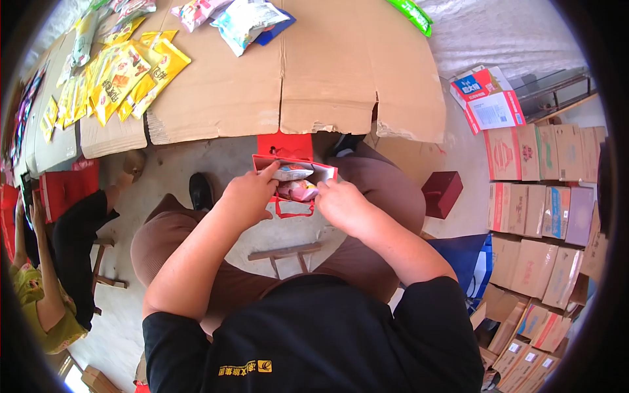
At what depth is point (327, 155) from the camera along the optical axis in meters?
0.820

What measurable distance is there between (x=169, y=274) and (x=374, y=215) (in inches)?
13.99

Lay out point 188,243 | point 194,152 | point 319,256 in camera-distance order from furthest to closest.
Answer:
point 319,256 → point 194,152 → point 188,243

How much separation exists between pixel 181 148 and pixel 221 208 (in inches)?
23.57

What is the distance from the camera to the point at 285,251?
0.835 meters

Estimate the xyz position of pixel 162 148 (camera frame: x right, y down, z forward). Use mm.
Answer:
(-614, -173, 693)

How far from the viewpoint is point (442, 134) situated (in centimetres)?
51.5

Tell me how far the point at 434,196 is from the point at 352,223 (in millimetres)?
757

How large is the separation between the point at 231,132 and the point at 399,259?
0.395 metres

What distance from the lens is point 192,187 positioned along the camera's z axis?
28.26 inches

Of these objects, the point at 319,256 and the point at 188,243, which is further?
the point at 319,256

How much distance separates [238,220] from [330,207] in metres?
0.165

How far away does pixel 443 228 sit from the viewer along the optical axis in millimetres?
1096

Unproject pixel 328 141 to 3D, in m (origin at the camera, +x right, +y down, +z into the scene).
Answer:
(0.095, -0.200, 0.836)

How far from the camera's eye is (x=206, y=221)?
28.7cm

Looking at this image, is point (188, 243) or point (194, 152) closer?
point (188, 243)

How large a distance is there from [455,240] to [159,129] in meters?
0.828

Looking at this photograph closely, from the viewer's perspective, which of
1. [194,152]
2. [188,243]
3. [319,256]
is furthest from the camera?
[319,256]

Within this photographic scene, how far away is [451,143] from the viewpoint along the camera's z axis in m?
1.115

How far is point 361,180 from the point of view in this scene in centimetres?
53.8

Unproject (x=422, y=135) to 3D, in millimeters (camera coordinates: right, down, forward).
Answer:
(333, -152, 492)

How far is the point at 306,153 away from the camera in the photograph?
0.698m
